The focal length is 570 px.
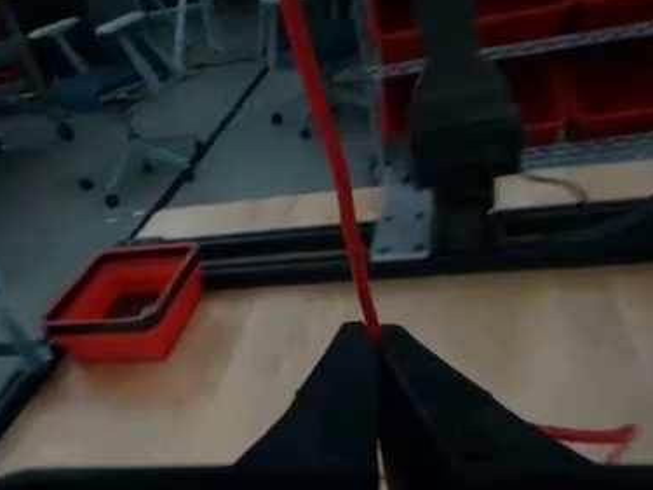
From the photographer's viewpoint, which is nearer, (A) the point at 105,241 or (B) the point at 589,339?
(B) the point at 589,339

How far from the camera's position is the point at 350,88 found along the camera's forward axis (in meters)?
3.060

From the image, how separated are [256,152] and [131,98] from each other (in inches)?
25.79

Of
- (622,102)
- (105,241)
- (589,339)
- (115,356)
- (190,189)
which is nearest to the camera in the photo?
(589,339)

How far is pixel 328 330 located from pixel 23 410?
0.852 feet

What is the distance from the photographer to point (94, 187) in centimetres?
299.7

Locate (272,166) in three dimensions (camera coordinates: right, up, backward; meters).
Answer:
(-0.261, 0.378, -2.736)

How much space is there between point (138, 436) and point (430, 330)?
0.234 meters

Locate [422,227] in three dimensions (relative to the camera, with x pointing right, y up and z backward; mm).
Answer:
(89, 16, -522)

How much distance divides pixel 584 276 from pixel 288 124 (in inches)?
111.76

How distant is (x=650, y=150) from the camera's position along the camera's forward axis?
1.554m

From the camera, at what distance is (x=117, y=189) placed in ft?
9.526

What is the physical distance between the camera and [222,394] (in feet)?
1.409

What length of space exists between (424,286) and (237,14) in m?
4.545

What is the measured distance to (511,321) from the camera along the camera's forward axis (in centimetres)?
43.1

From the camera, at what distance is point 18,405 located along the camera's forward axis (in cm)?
45.6

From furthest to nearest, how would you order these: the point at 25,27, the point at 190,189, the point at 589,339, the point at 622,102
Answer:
the point at 25,27, the point at 190,189, the point at 622,102, the point at 589,339

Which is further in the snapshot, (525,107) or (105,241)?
(105,241)

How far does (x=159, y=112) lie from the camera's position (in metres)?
3.739

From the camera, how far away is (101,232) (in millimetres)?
2510

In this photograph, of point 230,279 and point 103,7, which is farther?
point 103,7

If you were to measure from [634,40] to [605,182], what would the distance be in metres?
1.395

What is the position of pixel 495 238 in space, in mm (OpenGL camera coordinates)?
(149, 6, -497)
